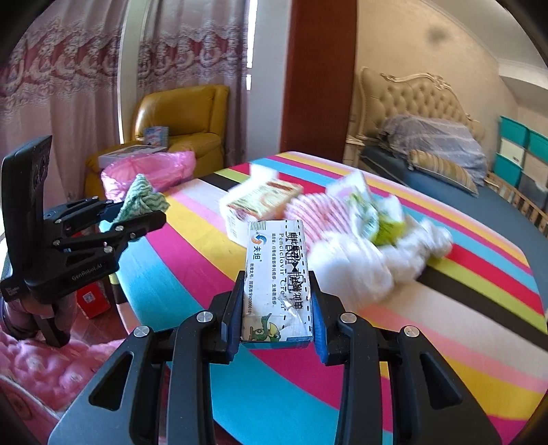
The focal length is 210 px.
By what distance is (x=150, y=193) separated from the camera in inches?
6.64

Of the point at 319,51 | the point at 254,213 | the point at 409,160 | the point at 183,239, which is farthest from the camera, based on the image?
the point at 409,160

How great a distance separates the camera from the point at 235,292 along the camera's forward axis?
94 mm

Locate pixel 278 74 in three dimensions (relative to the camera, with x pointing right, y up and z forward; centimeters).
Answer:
(2.5, 113.1, 128.1)

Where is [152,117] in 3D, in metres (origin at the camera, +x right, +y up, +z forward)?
(-0.981, 0.864, 1.303)

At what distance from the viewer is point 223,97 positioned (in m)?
1.40

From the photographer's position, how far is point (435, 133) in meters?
1.28

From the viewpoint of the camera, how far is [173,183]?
0.39m

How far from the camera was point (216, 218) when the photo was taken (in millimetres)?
303

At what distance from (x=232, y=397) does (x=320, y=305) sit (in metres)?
0.11

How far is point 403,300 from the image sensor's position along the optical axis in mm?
187

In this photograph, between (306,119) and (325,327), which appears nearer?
(325,327)

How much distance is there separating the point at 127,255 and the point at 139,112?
1.75 meters

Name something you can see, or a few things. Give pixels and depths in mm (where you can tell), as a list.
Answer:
- red box (92, 298)
- small medicine box (277, 274): 104 mm

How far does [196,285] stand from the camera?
19.8 cm

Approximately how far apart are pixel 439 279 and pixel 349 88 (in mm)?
759

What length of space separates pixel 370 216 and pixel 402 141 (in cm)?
163.3

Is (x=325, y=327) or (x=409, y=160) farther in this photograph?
(x=409, y=160)
